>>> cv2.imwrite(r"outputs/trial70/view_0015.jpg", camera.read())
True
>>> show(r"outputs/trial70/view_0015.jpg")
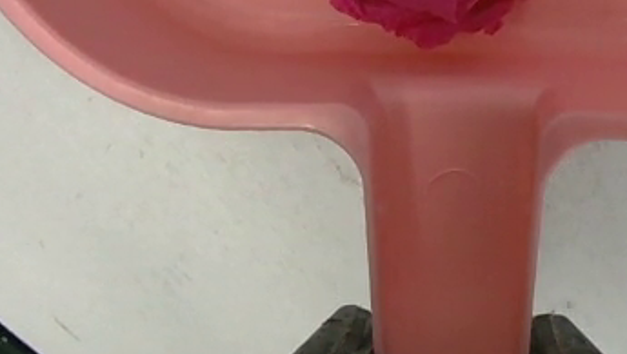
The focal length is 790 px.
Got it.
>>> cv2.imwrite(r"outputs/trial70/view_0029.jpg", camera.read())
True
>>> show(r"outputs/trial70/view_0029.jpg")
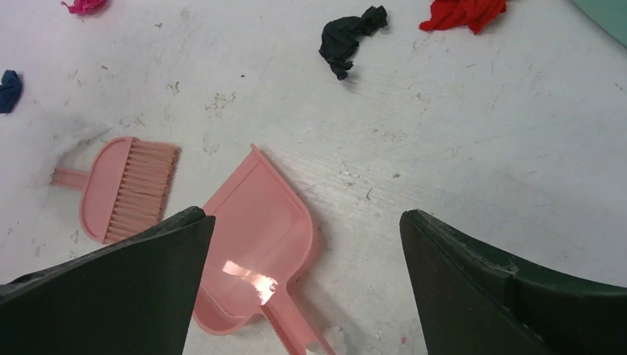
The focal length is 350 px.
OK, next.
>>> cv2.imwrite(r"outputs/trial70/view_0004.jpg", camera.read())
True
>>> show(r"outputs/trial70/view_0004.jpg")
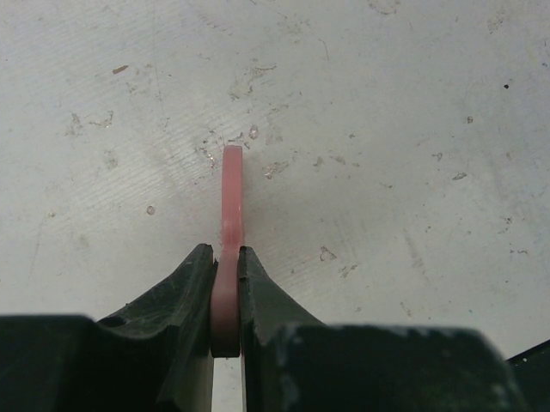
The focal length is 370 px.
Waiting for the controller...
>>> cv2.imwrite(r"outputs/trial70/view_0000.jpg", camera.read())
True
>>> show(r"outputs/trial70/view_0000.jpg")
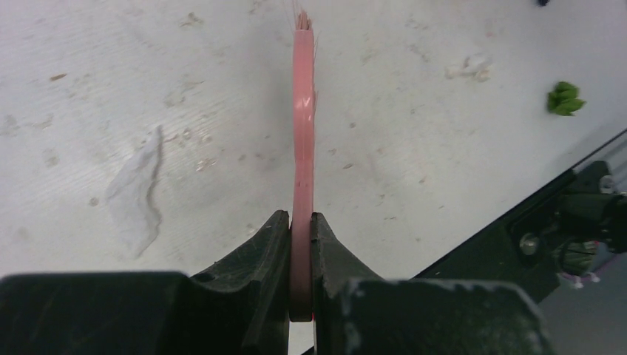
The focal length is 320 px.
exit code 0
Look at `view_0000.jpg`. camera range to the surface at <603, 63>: 46.0 cm
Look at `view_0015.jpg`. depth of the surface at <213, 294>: 23.2 cm
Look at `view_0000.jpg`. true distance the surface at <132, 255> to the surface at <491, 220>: 41.6 cm
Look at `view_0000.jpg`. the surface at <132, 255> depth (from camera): 29.3 cm
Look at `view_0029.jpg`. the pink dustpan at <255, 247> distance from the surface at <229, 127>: 12.8 cm
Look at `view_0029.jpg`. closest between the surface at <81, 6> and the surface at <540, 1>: the surface at <540, 1>
